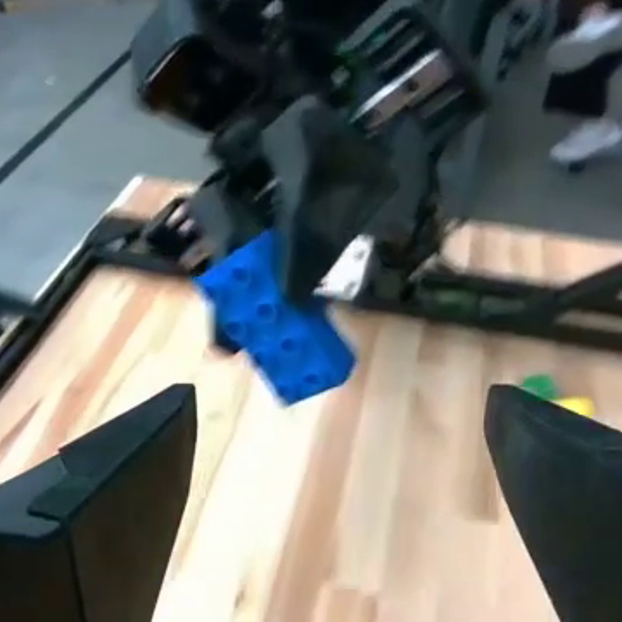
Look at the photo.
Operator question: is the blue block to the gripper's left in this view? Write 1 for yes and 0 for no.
1

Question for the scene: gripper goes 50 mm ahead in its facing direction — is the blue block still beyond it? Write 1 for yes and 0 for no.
1

